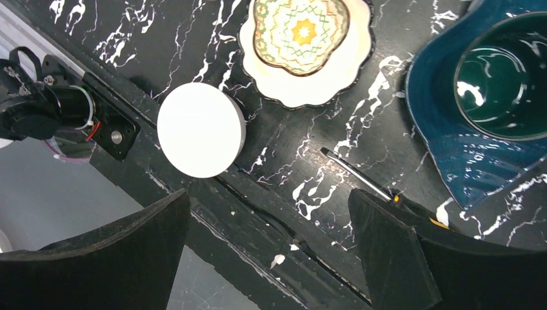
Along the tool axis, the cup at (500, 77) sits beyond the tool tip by 13.9 centimetres.
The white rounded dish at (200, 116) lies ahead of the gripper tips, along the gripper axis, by 16.2 centimetres.
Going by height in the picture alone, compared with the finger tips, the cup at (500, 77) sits higher.
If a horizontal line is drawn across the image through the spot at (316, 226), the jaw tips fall above it.
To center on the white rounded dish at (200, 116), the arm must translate left.
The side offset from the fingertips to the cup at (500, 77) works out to 22.3 centimetres right.
